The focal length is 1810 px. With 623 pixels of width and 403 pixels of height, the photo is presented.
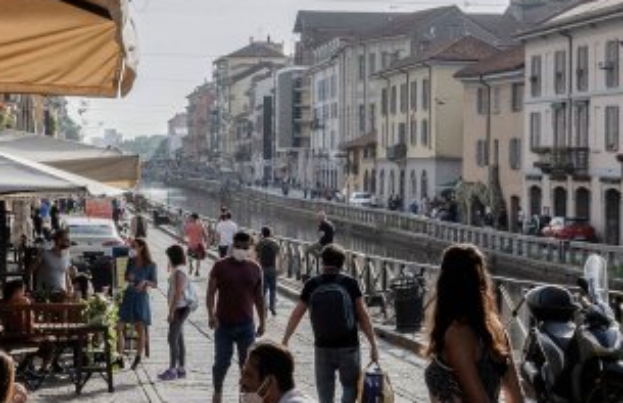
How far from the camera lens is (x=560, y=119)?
78781 mm

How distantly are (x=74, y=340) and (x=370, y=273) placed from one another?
556 inches

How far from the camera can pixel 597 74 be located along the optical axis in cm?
7496

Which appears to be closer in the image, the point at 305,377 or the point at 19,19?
the point at 19,19

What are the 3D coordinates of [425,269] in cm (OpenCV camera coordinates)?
(174, 103, 2810)

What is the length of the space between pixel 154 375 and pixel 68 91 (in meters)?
14.9

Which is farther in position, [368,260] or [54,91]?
[368,260]

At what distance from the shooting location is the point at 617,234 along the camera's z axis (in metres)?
72.3

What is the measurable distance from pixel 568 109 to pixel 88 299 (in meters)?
60.8

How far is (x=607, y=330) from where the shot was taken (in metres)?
17.0

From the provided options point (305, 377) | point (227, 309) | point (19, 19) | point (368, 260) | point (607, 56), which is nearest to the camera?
point (19, 19)

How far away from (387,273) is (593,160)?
1780 inches

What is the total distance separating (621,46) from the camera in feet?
236

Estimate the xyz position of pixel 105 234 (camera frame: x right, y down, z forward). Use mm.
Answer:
(-4814, 771, 42233)

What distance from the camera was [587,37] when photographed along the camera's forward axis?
75.9 meters

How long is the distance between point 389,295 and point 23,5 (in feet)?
80.5

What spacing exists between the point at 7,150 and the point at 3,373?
1010 centimetres

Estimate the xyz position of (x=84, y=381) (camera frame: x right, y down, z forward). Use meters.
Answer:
(-2.28, 1.81, 18.19)

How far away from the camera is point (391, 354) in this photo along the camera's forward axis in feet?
77.1

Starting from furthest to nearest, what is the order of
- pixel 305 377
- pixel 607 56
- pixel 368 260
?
pixel 607 56
pixel 368 260
pixel 305 377

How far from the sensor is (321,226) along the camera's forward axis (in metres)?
29.1

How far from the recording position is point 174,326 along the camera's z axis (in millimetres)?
19525
